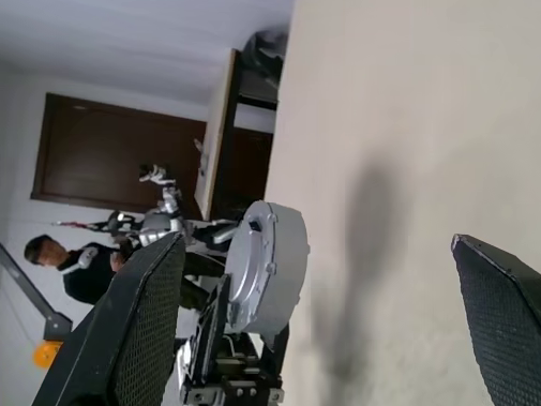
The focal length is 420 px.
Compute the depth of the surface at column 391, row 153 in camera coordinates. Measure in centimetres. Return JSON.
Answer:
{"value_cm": 33.7}
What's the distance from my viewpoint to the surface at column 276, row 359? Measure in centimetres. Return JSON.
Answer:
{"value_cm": 30.0}
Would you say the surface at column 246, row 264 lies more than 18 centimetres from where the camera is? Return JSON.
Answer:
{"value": true}
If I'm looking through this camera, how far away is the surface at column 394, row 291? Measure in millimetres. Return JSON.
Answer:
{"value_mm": 308}
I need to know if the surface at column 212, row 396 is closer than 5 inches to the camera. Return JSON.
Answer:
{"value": false}
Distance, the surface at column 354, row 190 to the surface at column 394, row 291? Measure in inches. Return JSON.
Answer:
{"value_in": 4.6}
